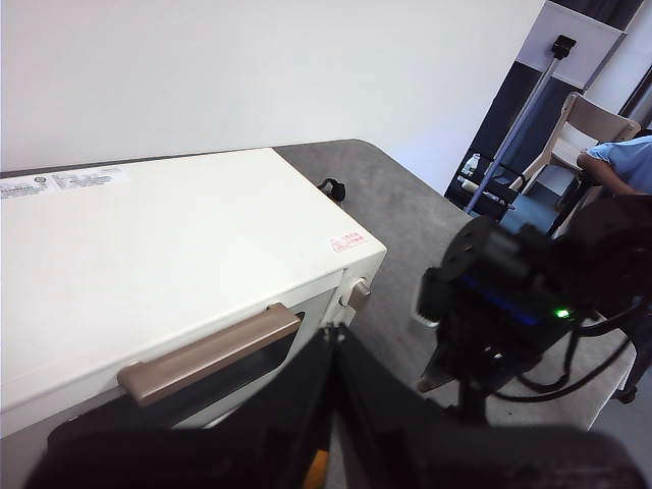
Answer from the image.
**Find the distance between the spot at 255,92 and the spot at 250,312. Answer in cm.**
About 63.5 centimetres, straight-line.

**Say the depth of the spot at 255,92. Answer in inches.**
Maybe 34.8 inches.

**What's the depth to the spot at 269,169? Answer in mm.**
Roughly 521 millimetres from the viewpoint.

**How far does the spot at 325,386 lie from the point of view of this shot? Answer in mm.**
Close to 101 millimetres.

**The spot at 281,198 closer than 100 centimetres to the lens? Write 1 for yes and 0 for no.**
1

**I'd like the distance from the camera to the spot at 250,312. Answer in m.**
The camera is 0.356 metres from the spot at 250,312.

